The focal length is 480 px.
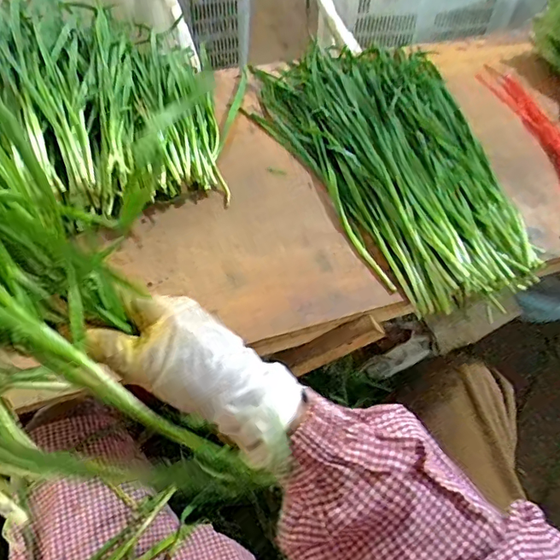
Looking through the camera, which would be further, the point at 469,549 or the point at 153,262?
the point at 153,262

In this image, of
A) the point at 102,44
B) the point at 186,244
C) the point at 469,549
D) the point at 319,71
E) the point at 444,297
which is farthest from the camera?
the point at 319,71

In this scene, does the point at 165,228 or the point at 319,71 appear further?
the point at 319,71

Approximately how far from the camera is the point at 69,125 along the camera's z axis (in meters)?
0.474

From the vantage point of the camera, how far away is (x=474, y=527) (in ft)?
0.935

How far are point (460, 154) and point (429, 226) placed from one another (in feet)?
0.405

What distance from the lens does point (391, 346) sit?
83.6 cm

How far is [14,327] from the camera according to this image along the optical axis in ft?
0.700

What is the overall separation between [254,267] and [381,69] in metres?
0.378

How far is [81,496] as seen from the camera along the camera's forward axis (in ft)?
1.466

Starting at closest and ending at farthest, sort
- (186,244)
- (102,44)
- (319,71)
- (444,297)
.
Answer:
1. (444,297)
2. (186,244)
3. (102,44)
4. (319,71)

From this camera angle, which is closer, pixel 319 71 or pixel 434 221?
pixel 434 221

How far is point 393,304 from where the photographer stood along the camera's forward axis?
47.4cm

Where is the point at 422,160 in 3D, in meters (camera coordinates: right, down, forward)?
(0.162, -0.135, 0.542)

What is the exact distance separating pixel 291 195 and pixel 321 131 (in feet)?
0.335

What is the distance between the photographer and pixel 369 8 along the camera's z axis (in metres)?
1.143

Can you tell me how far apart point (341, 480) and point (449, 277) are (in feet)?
0.807

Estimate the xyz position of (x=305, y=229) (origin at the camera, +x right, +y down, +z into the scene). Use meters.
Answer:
(0.028, -0.056, 0.528)

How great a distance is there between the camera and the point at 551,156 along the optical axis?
59.3cm

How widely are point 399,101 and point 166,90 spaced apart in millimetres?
295

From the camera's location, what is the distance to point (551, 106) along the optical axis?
2.054 ft

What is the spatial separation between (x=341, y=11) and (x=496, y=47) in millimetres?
535

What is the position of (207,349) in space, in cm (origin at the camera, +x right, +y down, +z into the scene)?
(-4.2, 4.0, 27.8)
